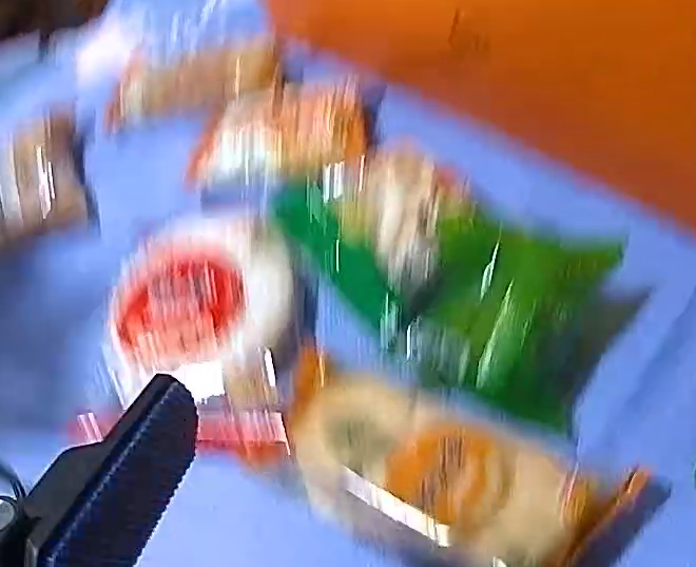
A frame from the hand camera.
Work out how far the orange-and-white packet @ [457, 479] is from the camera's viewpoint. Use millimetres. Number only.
160
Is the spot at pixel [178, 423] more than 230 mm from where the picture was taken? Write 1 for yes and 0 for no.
0
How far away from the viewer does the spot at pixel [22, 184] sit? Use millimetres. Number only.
288
